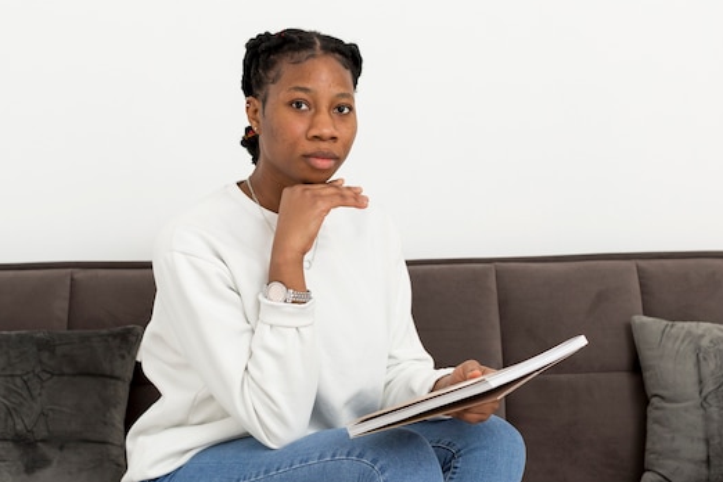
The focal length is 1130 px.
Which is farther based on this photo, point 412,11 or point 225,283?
point 412,11

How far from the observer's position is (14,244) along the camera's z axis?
9.72 ft

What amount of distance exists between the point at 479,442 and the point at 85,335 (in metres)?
1.07

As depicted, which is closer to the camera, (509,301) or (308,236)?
(308,236)

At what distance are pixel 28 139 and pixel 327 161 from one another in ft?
4.36

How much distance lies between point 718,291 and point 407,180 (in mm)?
842

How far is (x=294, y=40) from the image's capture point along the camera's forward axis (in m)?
1.93

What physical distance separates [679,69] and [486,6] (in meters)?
0.55

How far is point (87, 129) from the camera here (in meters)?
2.96

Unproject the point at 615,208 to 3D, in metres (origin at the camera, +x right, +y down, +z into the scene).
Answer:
(0.69, -0.09, 3.06)

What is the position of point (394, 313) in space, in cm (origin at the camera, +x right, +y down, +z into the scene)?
(6, 14, 210)

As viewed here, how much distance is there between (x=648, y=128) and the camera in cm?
307

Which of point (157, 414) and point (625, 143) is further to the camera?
point (625, 143)

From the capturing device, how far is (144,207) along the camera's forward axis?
2.97 meters

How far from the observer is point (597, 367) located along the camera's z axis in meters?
2.64

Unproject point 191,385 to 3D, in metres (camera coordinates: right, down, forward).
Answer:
(-0.28, 0.24, 1.88)

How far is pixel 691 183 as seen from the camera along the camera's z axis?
3084mm

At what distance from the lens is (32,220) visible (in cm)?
296

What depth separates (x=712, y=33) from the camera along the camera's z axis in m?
3.08

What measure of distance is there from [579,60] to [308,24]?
28.9 inches

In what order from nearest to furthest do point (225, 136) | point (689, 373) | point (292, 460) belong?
point (292, 460) → point (689, 373) → point (225, 136)

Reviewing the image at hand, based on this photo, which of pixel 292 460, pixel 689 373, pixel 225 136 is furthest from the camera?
pixel 225 136

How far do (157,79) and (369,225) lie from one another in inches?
42.9
